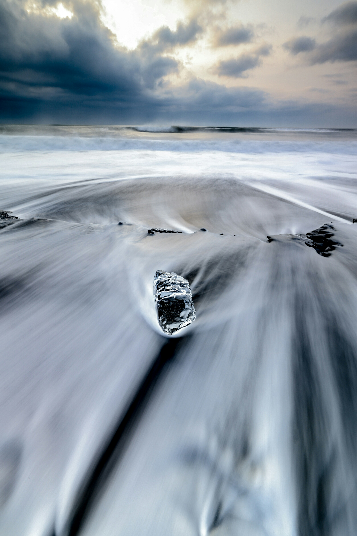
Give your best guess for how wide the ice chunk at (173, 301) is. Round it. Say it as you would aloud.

Twenty-three centimetres.

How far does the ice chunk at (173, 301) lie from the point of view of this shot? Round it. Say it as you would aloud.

One hundred ninety centimetres.

